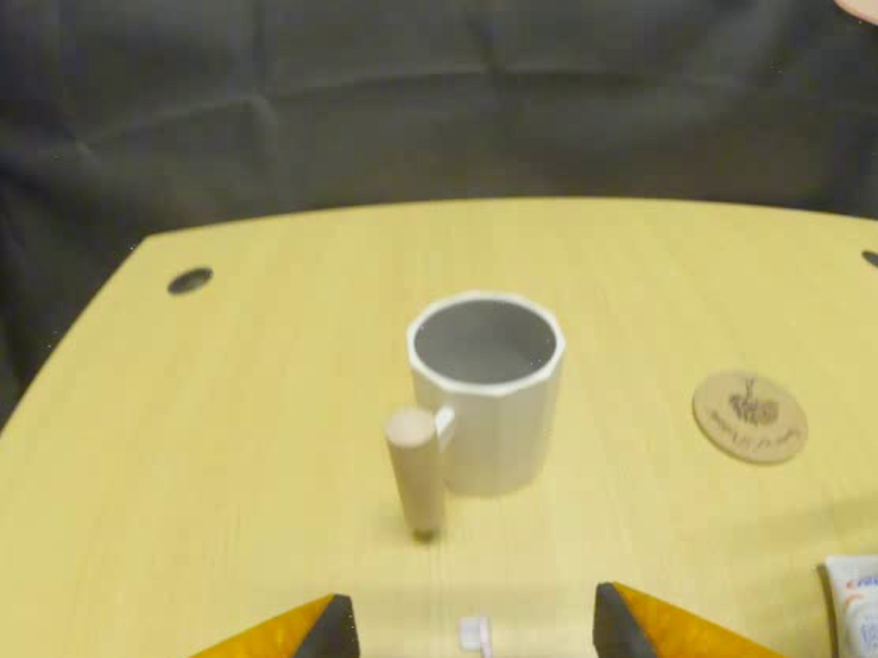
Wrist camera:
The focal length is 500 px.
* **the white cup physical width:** 3 inches.
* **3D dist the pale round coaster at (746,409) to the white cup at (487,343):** 8 inches.
